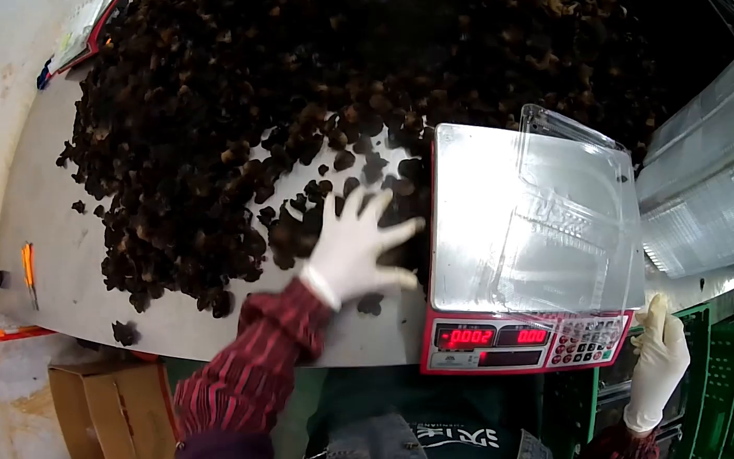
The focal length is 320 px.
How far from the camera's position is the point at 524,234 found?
32.9cm

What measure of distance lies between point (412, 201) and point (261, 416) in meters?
0.333

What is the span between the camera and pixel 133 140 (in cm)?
47.5

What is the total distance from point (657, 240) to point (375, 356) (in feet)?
1.605

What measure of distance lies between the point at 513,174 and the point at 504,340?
0.202 meters

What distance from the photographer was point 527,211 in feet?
1.094

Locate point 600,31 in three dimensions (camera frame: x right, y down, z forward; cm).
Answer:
(37.2, -32.6, 33.8)

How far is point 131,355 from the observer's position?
1.322 m

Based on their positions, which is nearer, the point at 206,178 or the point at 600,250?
the point at 600,250

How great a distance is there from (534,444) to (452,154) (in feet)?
1.114

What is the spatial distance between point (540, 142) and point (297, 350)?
0.387 meters

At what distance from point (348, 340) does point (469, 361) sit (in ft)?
0.551

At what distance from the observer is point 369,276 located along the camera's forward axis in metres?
0.366

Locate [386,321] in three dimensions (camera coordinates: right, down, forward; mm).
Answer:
(26, 125, 424)

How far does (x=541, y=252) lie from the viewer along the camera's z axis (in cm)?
32.3

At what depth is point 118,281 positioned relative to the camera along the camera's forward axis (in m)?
0.453

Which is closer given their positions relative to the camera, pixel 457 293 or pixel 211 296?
pixel 457 293

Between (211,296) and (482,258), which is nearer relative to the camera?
(482,258)

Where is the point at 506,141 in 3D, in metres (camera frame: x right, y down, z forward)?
(0.172, -0.111, 0.362)

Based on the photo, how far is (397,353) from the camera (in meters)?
0.414

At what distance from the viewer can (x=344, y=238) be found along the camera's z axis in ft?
1.239
